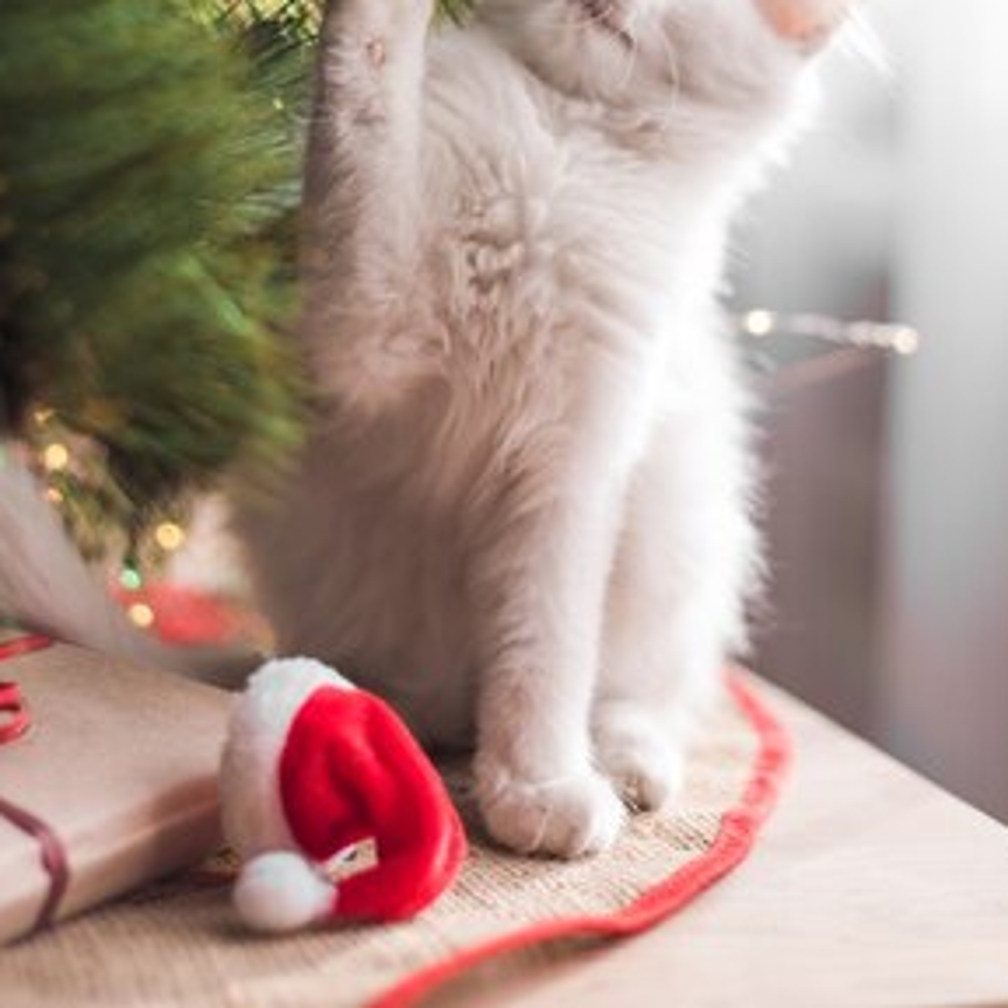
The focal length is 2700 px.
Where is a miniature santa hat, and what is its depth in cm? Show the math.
Position in the image: (330, 803)
Edge pixels: (257, 670), (397, 918)
Apparent span = sqrt((397 - 257)^2 + (918 - 670)^2) = 285 px
Physical span: about 7.0 cm
Distance = focal length * physical span / apparent span = 2700 * 7.0 / 285 = 66.3 cm
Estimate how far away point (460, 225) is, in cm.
73.3
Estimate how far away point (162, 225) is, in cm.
54.5
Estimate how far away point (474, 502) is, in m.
0.754
